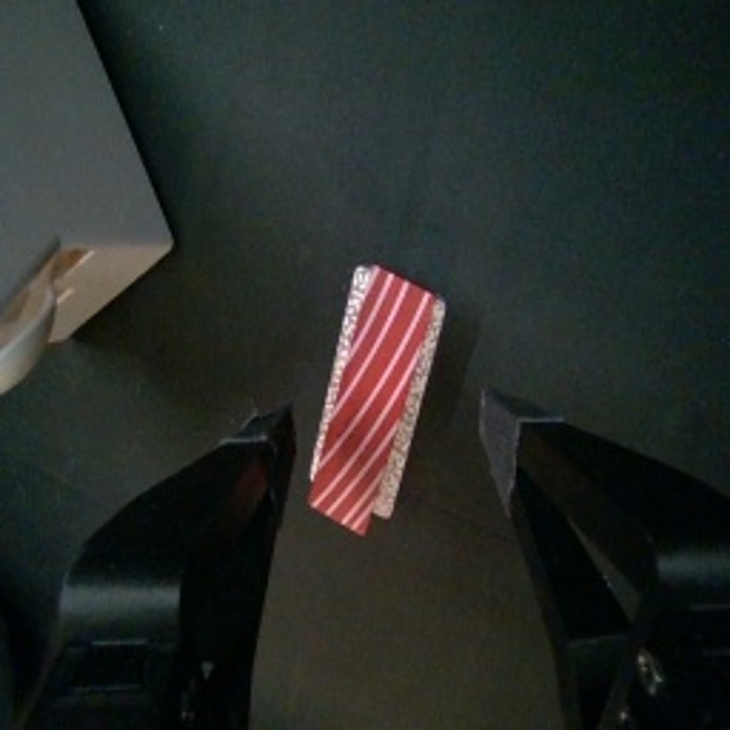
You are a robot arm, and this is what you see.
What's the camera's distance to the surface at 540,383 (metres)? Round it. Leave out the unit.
0.18

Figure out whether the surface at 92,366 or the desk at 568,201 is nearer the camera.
desk at 568,201

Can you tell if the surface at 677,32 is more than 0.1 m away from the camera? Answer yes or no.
yes

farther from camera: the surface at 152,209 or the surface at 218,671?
surface at 152,209

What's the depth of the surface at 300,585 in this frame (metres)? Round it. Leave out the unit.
0.21

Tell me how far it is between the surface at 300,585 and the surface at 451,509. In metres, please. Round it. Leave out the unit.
0.08

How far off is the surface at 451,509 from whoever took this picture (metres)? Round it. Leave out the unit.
0.19

